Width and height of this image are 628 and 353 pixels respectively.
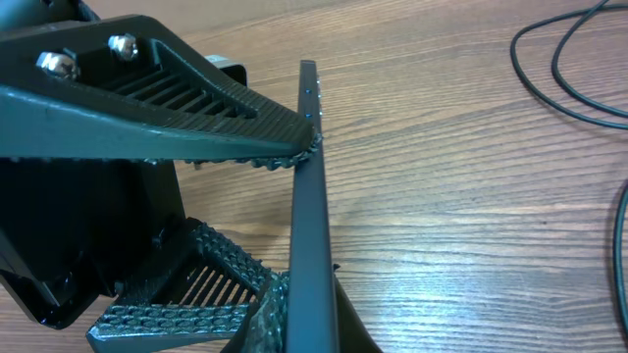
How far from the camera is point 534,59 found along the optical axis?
0.35 metres

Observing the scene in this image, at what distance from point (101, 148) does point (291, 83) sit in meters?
0.37

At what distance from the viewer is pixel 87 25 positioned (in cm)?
8.7

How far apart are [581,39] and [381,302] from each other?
36.3cm

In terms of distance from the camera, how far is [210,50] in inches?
20.00

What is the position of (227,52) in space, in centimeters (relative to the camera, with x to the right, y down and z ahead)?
(-13.1, -19.1, 49.5)

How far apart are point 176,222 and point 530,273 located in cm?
25.0

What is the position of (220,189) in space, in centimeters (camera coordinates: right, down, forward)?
(-9.9, 1.6, 34.7)

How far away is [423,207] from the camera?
283 mm

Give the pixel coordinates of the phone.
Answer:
(313,226)

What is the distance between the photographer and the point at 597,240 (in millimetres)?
238

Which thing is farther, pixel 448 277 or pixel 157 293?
pixel 448 277

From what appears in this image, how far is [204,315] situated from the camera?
0.416 ft

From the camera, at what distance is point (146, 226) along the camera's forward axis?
143mm

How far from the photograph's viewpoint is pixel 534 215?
0.26 meters

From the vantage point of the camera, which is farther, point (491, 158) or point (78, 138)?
point (491, 158)

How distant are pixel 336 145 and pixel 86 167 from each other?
0.853 feet

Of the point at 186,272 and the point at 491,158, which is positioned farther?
the point at 491,158
